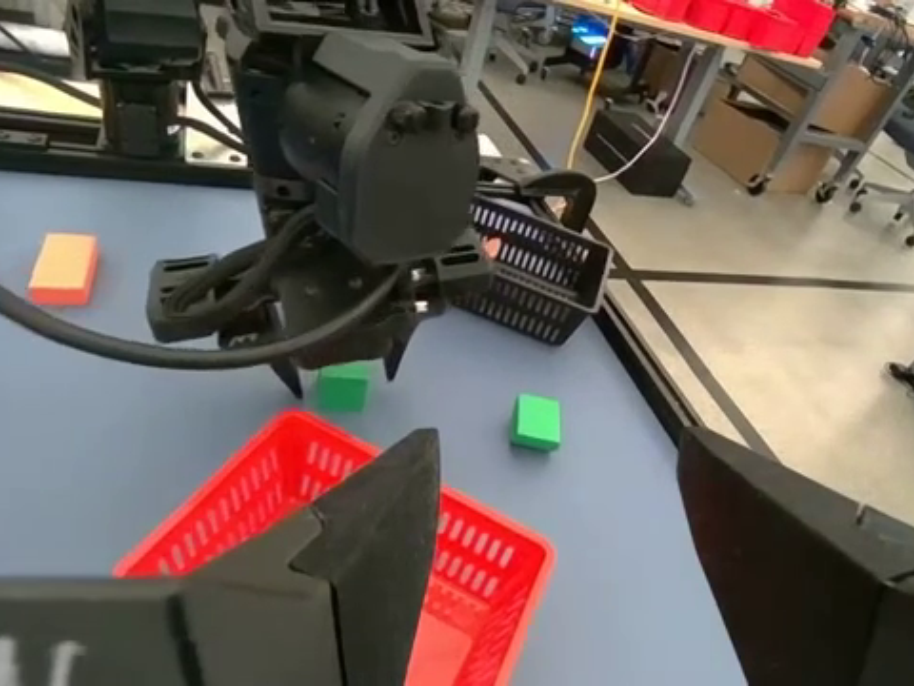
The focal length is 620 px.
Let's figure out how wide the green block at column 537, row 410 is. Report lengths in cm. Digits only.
3.1
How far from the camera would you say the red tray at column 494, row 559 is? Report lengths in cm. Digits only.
30.4
